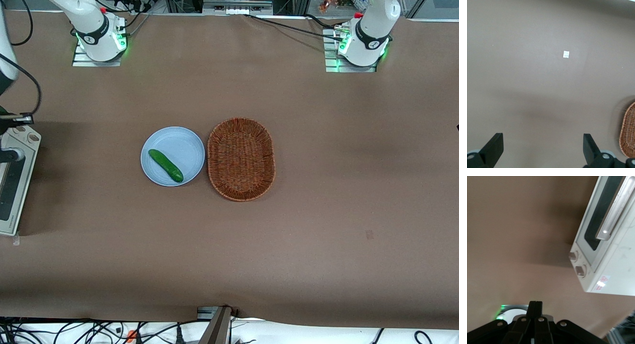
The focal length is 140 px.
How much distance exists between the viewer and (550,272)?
22.26 inches

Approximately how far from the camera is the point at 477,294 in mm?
571

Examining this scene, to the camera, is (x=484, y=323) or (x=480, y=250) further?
(x=484, y=323)

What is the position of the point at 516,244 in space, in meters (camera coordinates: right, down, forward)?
(-0.119, -0.053, 0.467)

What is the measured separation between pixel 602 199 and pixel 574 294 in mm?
465

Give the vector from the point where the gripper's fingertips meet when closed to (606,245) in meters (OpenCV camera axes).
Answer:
(0.133, -0.085, 0.136)

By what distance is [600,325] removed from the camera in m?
0.903

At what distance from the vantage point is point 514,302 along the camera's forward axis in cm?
63.7

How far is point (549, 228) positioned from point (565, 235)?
6.3cm

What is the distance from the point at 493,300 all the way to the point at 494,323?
1.880 ft

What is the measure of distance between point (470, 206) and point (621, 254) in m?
0.413

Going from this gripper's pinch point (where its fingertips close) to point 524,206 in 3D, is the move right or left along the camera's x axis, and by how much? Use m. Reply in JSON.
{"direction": "left", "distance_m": 0.063}

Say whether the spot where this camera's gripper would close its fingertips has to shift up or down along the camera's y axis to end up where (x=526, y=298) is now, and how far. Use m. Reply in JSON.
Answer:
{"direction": "down", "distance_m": 0.126}

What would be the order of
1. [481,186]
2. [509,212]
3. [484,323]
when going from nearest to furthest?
[481,186] → [509,212] → [484,323]

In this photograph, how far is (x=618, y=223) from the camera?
0.261 meters

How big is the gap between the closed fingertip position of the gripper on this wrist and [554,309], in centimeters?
60.5

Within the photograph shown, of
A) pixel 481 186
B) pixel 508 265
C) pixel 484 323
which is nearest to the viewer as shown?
pixel 481 186

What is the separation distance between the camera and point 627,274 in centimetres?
33.1

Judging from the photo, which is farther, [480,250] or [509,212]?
[480,250]

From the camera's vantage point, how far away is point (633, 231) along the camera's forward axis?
10.31 inches

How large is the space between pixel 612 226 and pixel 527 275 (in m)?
0.384

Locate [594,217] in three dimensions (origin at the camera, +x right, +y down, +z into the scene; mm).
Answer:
(118, -114, 368)

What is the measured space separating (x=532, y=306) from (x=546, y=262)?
40.0 centimetres

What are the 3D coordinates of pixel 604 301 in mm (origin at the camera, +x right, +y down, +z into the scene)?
(292, 229, 750)

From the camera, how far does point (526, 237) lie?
0.456m

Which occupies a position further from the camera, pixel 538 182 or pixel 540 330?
pixel 538 182

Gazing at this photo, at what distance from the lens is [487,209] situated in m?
0.386
